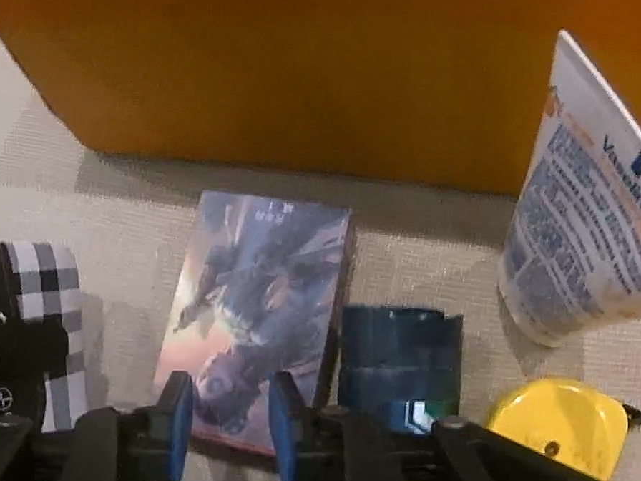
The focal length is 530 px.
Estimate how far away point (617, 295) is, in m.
0.100
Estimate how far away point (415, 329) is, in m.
0.152
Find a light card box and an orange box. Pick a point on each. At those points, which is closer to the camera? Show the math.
Light card box: pixel (257, 305), depth: about 17.8 cm
Orange box: pixel (314, 19), depth: about 13.4 cm
Compare the depths: 13.4 < 17.8
Closer to the camera: orange box
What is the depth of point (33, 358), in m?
0.171
